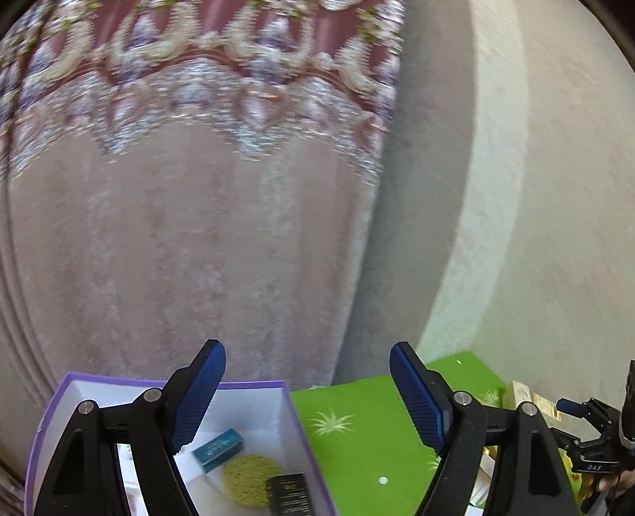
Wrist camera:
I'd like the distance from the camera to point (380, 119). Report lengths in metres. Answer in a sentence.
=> I'd estimate 0.465m.
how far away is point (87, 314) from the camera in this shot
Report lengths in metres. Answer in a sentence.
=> That's 0.400m.
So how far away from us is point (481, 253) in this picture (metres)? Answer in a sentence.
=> I'd estimate 0.471m.
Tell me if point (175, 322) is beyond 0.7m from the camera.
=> No
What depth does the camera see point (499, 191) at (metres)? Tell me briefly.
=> About 0.432m.
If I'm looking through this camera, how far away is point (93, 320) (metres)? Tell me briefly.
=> 0.409m, roughly.
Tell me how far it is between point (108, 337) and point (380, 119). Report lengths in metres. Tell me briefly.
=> About 0.776m, straight-line.
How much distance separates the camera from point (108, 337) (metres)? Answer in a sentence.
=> Its depth is about 0.435m.
